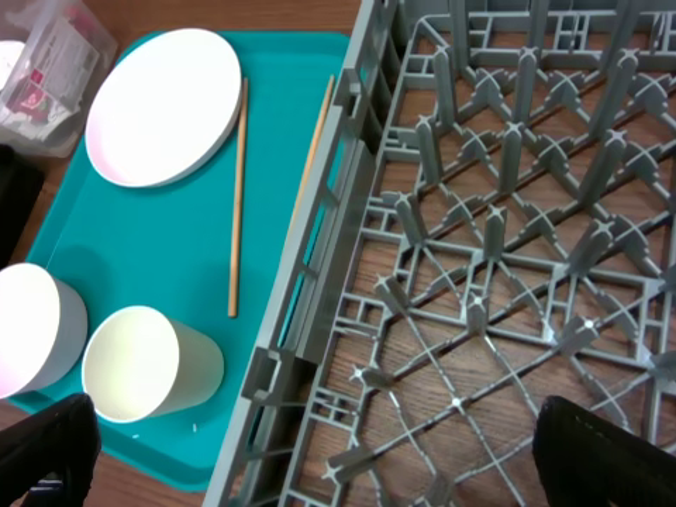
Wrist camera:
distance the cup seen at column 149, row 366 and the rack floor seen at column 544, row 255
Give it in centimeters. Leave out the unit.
27.7
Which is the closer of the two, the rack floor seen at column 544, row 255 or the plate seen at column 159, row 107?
rack floor
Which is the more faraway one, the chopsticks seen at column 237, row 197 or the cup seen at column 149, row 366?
chopsticks
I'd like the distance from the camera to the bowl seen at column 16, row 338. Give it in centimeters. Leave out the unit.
41.9
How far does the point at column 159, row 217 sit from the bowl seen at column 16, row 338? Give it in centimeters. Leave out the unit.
17.8
